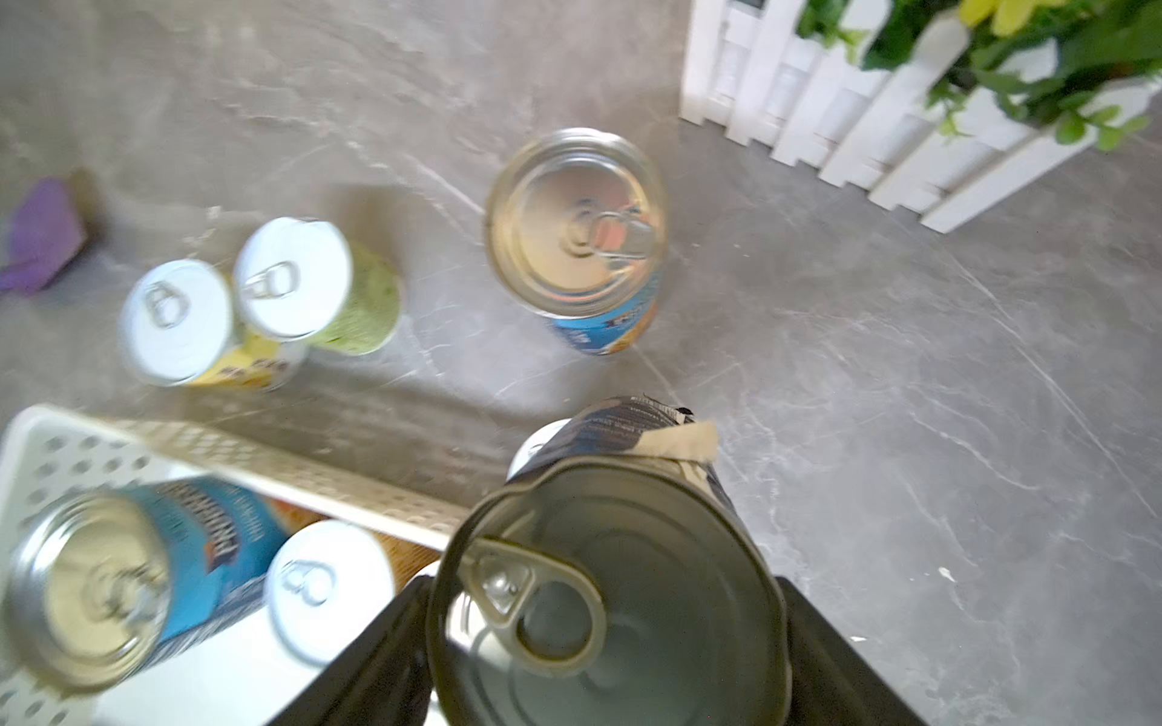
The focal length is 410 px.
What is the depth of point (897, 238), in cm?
28.6
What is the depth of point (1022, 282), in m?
0.275
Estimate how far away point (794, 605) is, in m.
0.083
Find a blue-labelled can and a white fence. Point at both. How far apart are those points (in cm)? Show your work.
Blue-labelled can: pixel (575, 225), depth ≈ 19.2 cm
White fence: pixel (837, 117), depth ≈ 24.8 cm
Offset in the image plane ≈ 17.5 cm
Depth offset = 24.8 − 19.2 = 5.6 cm
Straight-line distance = √(offset in the image plane² + depth offset²) = √(17.5² + 5.6²) = 18.4 cm
